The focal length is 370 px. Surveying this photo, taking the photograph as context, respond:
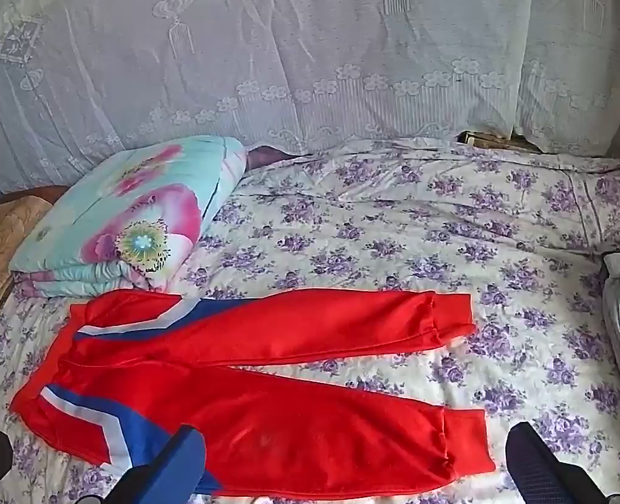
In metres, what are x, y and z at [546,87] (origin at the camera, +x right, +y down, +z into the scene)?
(0.438, -0.348, 0.577)

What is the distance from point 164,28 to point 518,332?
2.924 ft

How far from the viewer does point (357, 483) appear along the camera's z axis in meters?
0.322

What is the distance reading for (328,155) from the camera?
2.581ft

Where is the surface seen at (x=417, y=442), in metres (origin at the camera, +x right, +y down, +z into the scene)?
(0.110, 0.196, 0.342)

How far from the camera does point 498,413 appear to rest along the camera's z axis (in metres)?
0.365

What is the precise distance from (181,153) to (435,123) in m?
0.522

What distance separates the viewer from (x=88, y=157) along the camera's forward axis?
89.6 cm

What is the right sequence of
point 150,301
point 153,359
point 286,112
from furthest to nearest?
point 286,112, point 150,301, point 153,359

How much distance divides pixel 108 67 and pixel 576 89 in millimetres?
1010

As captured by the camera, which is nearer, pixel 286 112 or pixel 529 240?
pixel 529 240

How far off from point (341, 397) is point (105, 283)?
0.445m

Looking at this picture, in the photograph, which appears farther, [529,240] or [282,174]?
[282,174]

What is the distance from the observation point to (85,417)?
40.6 cm

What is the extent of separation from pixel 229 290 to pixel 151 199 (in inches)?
8.91

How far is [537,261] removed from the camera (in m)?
0.566

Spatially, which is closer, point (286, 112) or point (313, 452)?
point (313, 452)

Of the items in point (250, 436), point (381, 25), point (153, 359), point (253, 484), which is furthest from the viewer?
point (381, 25)

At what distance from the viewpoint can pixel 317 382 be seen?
0.428 metres

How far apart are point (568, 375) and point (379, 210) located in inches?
17.13

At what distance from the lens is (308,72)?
28.31 inches

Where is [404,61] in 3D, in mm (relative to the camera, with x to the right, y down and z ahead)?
(164, -373, 638)

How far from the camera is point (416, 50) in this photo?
0.618 meters
